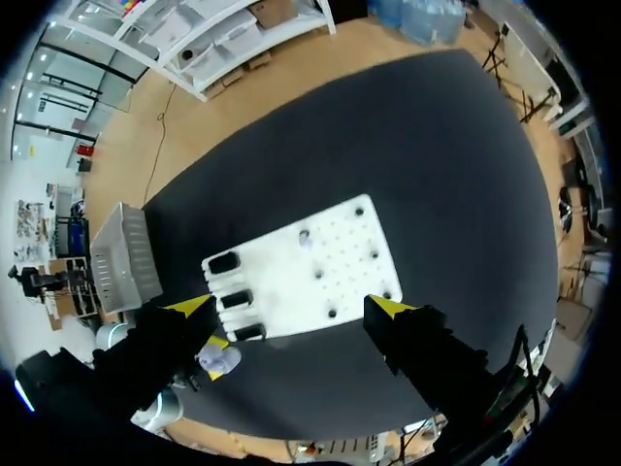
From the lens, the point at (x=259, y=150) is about 31.7 cm away.
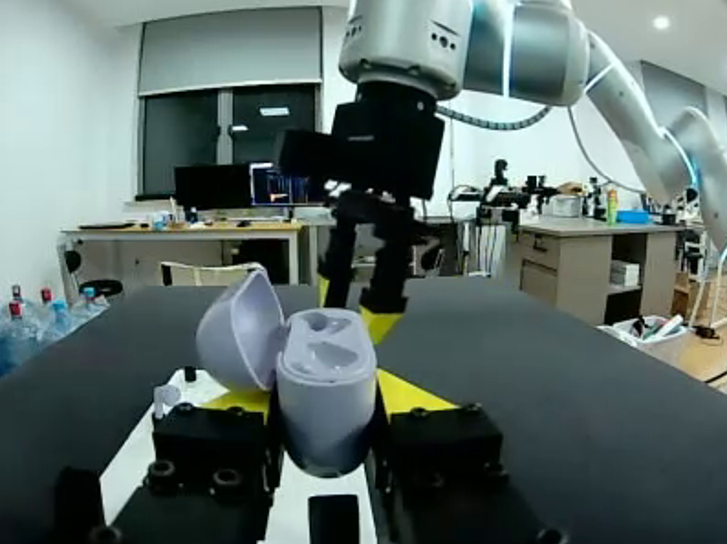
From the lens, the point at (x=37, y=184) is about 172.8 cm away.
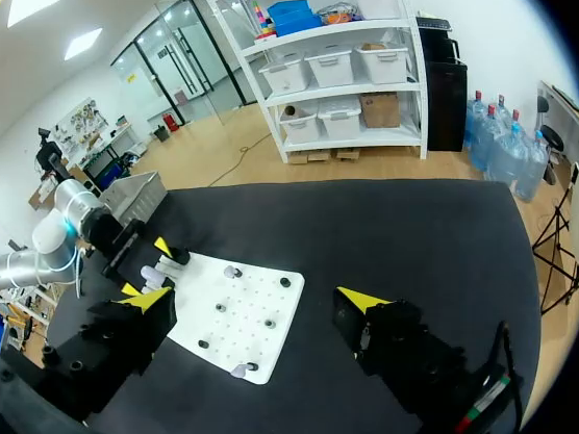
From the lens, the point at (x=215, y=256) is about 36.9 cm away.
